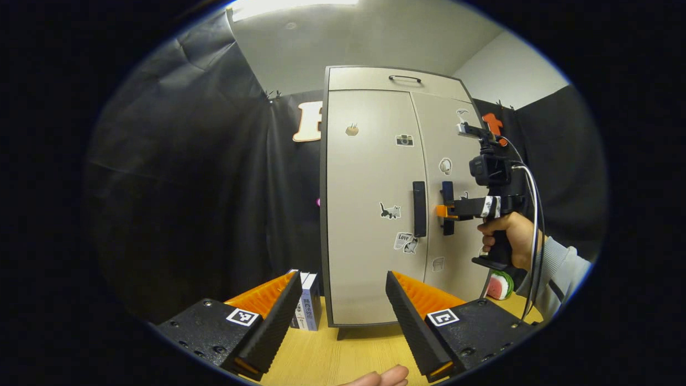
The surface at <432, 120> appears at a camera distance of 43 cm.
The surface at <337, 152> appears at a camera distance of 43 cm.
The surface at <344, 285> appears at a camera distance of 40 cm.
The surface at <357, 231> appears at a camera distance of 41 cm.
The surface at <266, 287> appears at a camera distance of 11 cm.
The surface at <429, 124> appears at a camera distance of 43 cm.
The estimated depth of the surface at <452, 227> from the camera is 38 cm.
